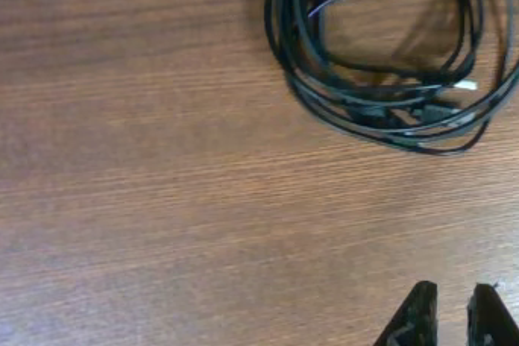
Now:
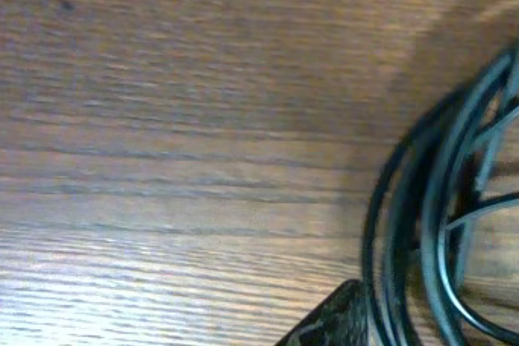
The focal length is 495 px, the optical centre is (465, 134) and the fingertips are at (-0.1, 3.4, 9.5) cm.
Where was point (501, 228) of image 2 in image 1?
[339, 17]
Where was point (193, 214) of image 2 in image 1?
[163, 41]
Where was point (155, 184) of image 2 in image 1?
[136, 27]
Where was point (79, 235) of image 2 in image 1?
[97, 65]
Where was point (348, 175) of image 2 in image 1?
[248, 3]
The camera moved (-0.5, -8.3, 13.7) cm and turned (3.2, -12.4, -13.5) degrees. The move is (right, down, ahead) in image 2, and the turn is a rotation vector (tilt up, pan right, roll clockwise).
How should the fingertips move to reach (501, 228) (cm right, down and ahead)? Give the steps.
In image 1: (339, 17)
Lens distortion: small
Without the rotation = (339, 17) rotated by (-3.2, 12.4, 13.5) degrees = (475, 35)
Parallax in y = 35 - 228 = -193 px
Pixels from centre = 35 - 134 = -99 px
Depth = (focal length * move down - pixels from centre * move ahead) / parallax = (495 * (-8.3) - (-99) * 13.7) / (-193) = (-4108.5 - (-1356.3)) / (-193) = -2752.2 / (-193) = 14.3 cm
Right of the camera = (x - centre x) * depth / focal length = (501 - 465) * 14.3 / 495 = 1.0 cm
Down from the camera = (y - centre y) * depth / focal length = (228 - 134) * 14.3 / 495 = 2.7 cm
From the fingertips = (right, down, depth) - fingertips = (1.0, 2.7, 14.3) - (-0.1, 3.4, 9.5) = (1.1, -0.7, 4.8) cm
Between the fingers? no
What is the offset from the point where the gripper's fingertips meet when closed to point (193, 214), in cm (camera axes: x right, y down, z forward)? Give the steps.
In image 1: (163, 41)
Lens distortion: small
Without the rotation = (163, 41) rotated by (-3.2, 12.4, 13.5) degrees = (319, 27)
Parallax in y = 27 - 214 = -187 px
Pixels from centre = 27 - 134 = -107 px
Depth = (focal length * move down - pixels from centre * move ahead) / parallax = (495 * (-8.3) - (-107) * 13.7) / (-187) = (-4108.5 - (-1465.9)) / (-187) = -2642.6 / (-187) = 14.1 cm
Right of the camera = (x - centre x) * depth / focal length = (193 - 465) * 14.1 / 495 = -7.7 cm
Down from the camera = (y - centre y) * depth / focal length = (214 - 134) * 14.1 / 495 = 2.3 cm
From the fingertips = (right, down, depth) - fingertips = (-7.7, 2.3, 14.1) - (-0.1, 3.4, 9.5) = (-7.6, -1.1, 4.6) cm
Between the fingers? no
